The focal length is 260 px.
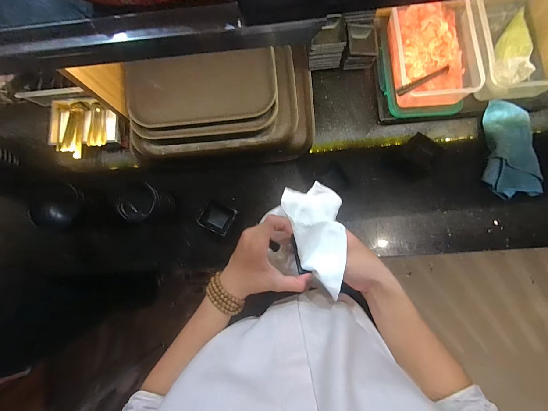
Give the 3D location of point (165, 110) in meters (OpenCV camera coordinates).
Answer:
(-0.255, -0.224, 0.621)

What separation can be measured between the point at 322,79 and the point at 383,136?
0.208 meters

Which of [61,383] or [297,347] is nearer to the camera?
[297,347]

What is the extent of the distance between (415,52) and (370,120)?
17.3 centimetres

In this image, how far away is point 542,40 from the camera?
0.616 m

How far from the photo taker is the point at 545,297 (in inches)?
52.43

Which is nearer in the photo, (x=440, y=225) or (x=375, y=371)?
(x=375, y=371)

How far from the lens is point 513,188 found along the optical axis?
0.578 m

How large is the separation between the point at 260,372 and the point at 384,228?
0.430 meters

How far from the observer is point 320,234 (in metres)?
0.387

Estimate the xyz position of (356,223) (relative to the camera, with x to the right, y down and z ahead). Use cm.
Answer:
(19.0, 4.1, 60.9)

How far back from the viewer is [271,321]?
380 millimetres

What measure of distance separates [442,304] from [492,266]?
12.98 inches

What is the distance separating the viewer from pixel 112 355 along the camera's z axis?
1510 mm

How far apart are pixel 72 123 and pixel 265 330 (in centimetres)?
66.7

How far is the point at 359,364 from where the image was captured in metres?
0.303

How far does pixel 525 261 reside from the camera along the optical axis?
1370 mm

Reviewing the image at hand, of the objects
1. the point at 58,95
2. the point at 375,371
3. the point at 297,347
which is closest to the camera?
the point at 375,371

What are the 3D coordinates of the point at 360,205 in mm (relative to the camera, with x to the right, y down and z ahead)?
(199, -1, 607)

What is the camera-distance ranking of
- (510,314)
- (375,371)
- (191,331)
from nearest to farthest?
(375,371), (191,331), (510,314)

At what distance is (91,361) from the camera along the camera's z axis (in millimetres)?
1459

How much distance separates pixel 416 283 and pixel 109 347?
5.707ft

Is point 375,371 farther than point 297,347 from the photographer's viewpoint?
No
